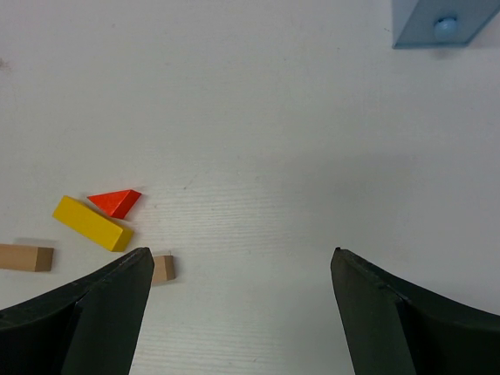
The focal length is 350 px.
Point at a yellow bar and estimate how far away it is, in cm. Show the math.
Location: (109, 235)
Endpoints: (58, 206), (127, 243)
Size in the image = √((127 − 58)² + (243 − 206)²) = 78 px
Physical size ≈ 7.8 cm
Distance from the camera = focal length × physical size ÷ size in the image = 350 × 7.8 ÷ 78 = 35.0 cm
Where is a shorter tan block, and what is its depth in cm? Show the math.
Location: (9, 256)
Endpoints: (21, 269), (23, 245)
Size in the image = √((23 − 21)² + (269 − 245)²) = 24 px
Physical size ≈ 2.4 cm
Distance from the camera = focal length × physical size ÷ size in the image = 350 × 2.4 ÷ 24 = 35.0 cm
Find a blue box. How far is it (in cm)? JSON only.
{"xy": [426, 23], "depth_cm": 30.9}
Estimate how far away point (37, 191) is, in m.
0.372
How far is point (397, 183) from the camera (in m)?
0.328
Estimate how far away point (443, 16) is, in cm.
29.8
